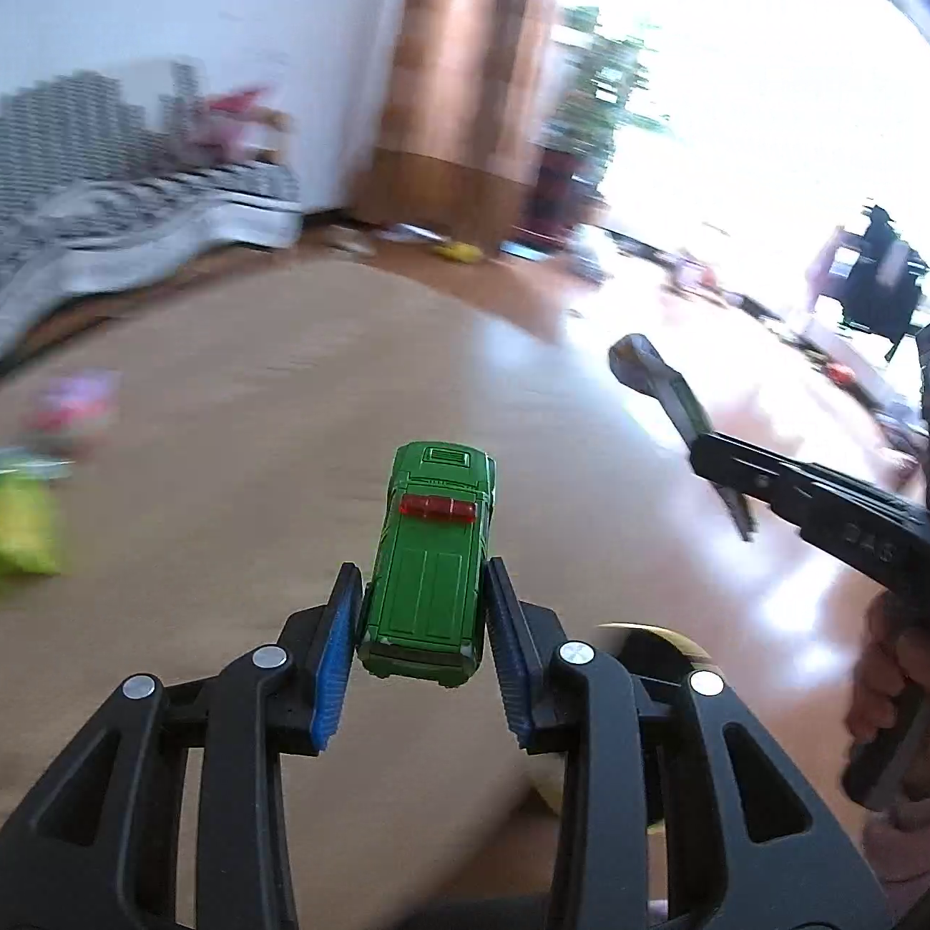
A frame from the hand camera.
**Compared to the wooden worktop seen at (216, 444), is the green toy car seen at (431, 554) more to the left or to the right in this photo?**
Right.

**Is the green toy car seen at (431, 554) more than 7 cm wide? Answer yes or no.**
No.

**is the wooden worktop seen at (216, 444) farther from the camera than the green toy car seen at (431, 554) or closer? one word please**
Farther.

